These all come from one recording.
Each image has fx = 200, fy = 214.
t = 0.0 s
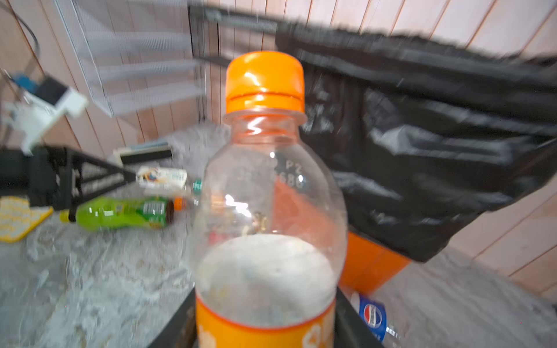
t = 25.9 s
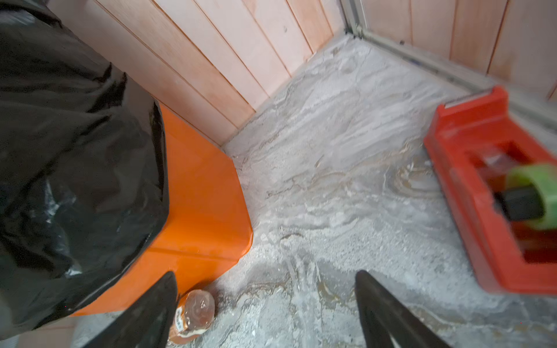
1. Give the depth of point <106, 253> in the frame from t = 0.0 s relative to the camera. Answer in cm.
Roughly 38.6 centimetres.
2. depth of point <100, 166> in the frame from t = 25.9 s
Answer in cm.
Roughly 17.2 centimetres.
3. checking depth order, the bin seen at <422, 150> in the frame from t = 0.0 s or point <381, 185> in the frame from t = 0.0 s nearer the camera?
The bin seen at <422, 150> in the frame from t = 0.0 s.
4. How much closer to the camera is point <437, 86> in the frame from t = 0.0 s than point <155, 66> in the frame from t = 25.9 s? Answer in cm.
24.2 centimetres.
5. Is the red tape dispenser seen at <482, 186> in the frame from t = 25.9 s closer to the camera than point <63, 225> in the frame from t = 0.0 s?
Yep.
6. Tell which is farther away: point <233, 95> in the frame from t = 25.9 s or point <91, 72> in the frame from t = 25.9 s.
Point <233, 95> in the frame from t = 25.9 s.
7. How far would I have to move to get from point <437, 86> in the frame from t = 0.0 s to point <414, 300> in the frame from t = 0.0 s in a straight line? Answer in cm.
Roughly 41.7 centimetres.
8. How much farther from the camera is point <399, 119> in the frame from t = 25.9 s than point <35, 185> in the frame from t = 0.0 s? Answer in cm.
5.6 centimetres.
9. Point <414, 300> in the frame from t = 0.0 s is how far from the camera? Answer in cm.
Roughly 38.8 centimetres.
